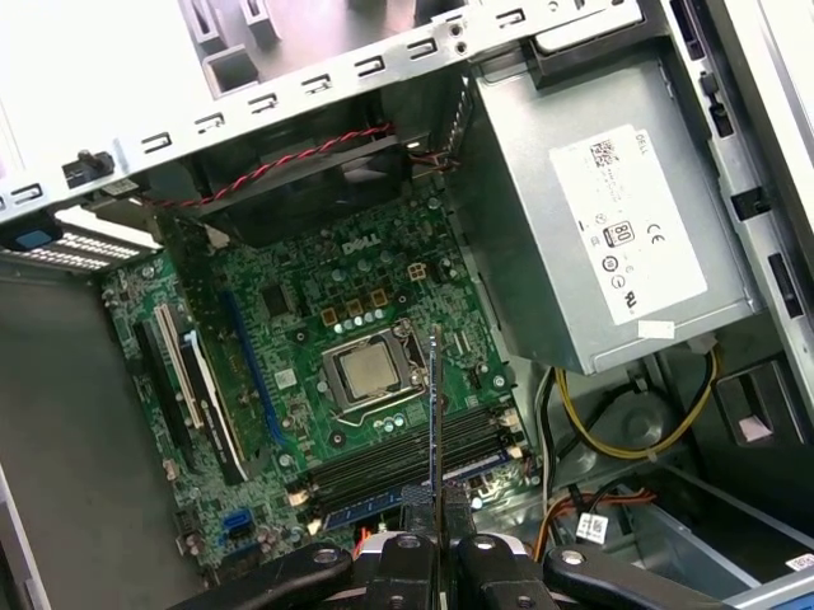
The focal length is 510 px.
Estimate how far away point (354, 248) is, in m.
0.350
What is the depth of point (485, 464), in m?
0.331
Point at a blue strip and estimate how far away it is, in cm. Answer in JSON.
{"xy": [227, 295], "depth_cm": 34.1}
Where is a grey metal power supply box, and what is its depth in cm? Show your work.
Location: (606, 248)
Opposite edges: (547, 86), (645, 354)
Size in the image = sqrt((645 - 547)^2 + (354 - 86)^2) = 285 px
True size ≈ 12.0 cm
Distance = focal length * true size / size in the image = 510 * 12.0 / 285 = 21.5 cm
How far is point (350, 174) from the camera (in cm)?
24.5
